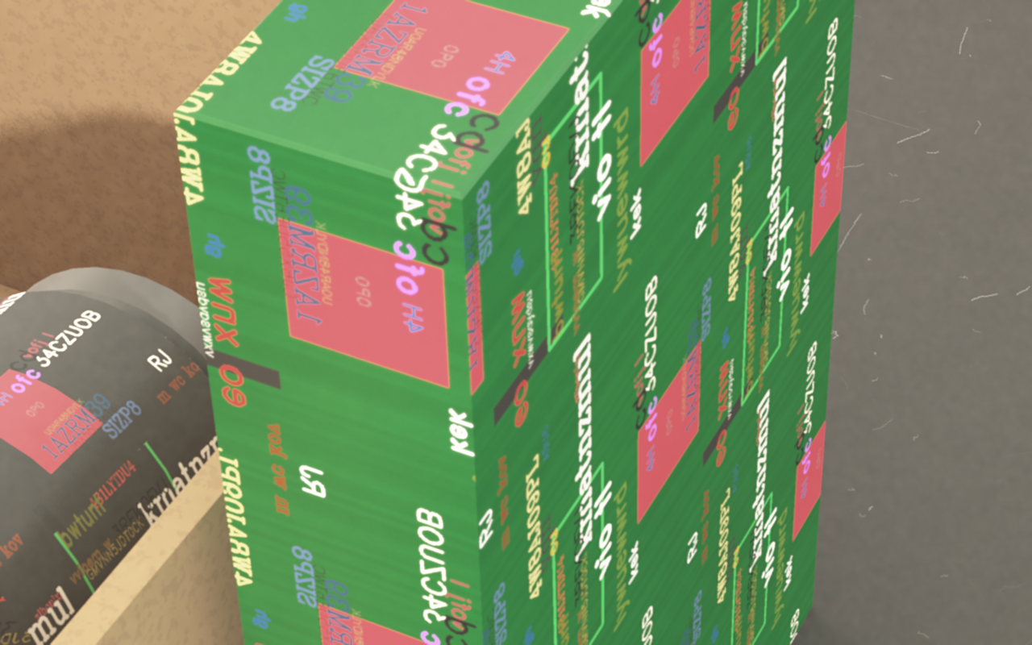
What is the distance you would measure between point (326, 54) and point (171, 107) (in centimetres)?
29.7

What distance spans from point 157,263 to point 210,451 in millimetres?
182

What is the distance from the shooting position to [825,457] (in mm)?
788

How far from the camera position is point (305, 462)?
1.647 ft

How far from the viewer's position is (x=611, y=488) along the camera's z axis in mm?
555

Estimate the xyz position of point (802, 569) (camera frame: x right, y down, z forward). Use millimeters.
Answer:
(75, 64, 722)

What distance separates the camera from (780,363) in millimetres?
643

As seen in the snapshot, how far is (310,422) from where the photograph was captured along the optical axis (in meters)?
0.494

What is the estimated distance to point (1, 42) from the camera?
77.7 cm

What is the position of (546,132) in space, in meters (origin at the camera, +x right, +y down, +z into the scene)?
(0.005, -0.032, 0.466)

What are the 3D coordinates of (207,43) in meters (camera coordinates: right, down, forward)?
(-0.082, -0.074, 0.737)

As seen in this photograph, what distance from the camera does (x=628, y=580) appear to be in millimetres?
583

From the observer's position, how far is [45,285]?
2.173 feet

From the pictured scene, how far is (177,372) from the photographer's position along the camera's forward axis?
2.077 feet

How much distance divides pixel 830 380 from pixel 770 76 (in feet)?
0.827

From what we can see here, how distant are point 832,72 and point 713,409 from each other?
8.0cm

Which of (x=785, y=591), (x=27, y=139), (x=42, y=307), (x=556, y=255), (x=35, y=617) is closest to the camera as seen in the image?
(x=556, y=255)

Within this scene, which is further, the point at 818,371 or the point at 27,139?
the point at 27,139

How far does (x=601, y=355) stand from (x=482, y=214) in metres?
0.081

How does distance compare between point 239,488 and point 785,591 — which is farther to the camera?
point 785,591

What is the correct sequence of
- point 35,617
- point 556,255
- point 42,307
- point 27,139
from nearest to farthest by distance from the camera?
point 556,255
point 35,617
point 42,307
point 27,139

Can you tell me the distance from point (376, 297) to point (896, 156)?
45.2cm
